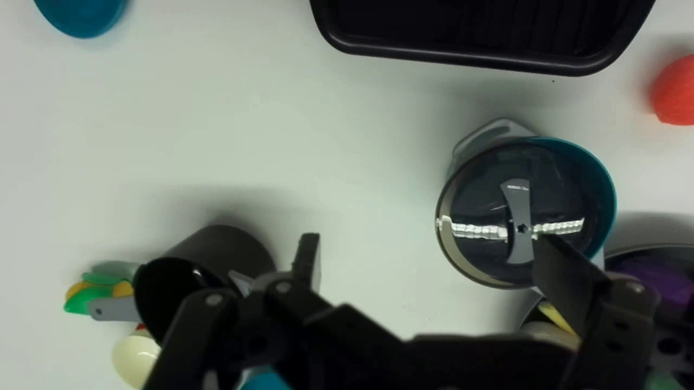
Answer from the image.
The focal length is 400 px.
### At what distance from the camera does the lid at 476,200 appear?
It's about 0.290m away.

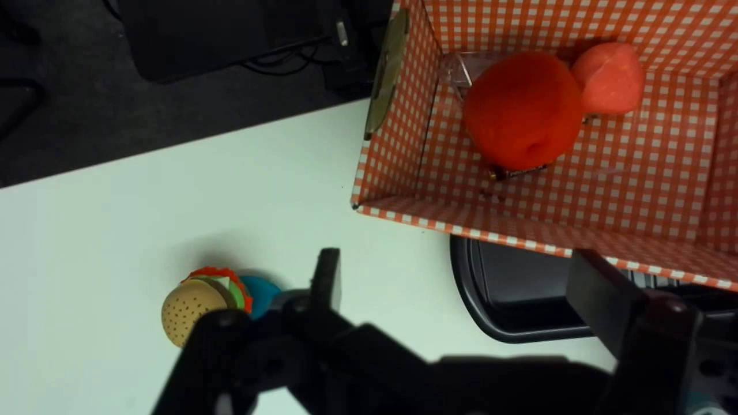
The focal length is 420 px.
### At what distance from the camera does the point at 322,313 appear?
It's about 0.112m away.

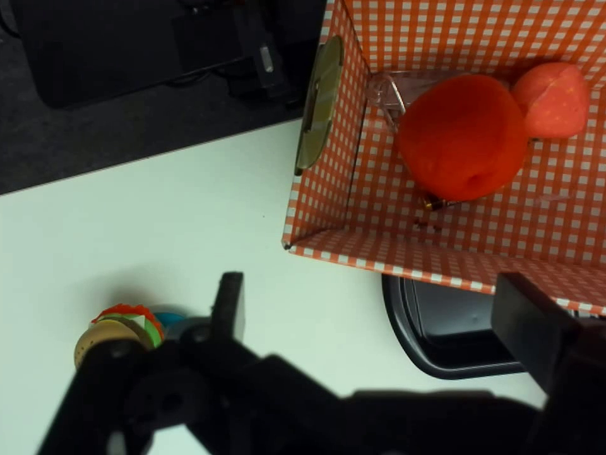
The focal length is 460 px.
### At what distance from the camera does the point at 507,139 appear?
It's about 0.282m away.

